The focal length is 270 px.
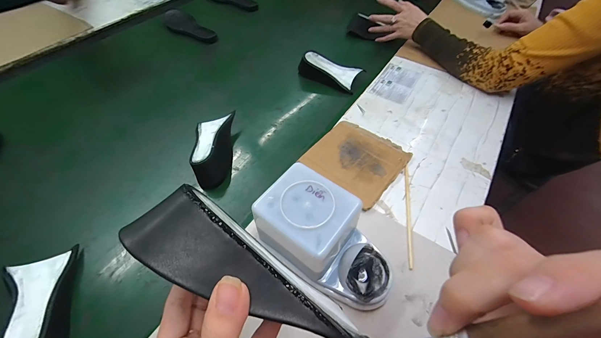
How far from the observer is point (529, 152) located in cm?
75.3

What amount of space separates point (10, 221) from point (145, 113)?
0.29m

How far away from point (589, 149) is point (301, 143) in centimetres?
71.8

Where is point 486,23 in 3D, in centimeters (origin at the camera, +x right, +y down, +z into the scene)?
(51.6, -40.3, 74.1)

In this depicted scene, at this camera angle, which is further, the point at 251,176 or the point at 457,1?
the point at 457,1

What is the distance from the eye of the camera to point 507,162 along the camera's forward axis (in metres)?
0.81

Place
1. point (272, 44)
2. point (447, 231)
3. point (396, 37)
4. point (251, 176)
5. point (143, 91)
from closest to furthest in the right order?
point (447, 231)
point (251, 176)
point (143, 91)
point (396, 37)
point (272, 44)

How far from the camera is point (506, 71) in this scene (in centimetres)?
56.4

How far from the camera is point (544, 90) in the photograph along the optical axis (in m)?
0.65

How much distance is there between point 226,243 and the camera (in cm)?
15.5

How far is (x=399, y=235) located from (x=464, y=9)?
0.84 metres

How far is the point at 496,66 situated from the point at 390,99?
0.23 m

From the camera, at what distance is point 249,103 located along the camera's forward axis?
2.071ft

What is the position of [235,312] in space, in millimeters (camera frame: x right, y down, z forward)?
(-33, 73, 137)

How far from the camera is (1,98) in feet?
2.10

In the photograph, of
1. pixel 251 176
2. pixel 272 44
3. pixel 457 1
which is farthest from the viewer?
pixel 457 1

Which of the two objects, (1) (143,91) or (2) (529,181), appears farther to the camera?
(2) (529,181)

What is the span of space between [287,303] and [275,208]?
0.17 meters

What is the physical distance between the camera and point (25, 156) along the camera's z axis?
524mm

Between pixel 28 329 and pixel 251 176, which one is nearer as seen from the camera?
pixel 28 329

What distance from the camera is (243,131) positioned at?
57.0cm

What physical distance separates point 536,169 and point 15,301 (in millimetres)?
1142

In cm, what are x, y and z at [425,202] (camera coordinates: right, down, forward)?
(21.0, 5.7, 44.8)
